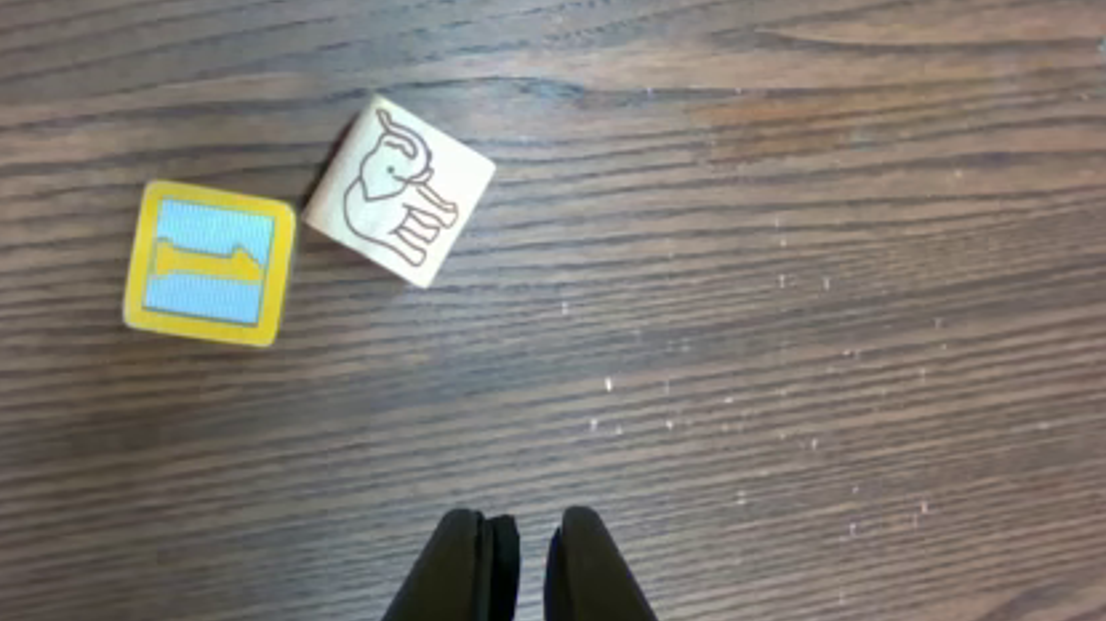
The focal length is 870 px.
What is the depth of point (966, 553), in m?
0.241
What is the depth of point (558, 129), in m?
0.214
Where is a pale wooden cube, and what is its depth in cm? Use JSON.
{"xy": [406, 179], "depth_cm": 17.8}
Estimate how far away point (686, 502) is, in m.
0.225
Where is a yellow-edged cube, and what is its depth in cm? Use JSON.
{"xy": [217, 235], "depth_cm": 17.2}
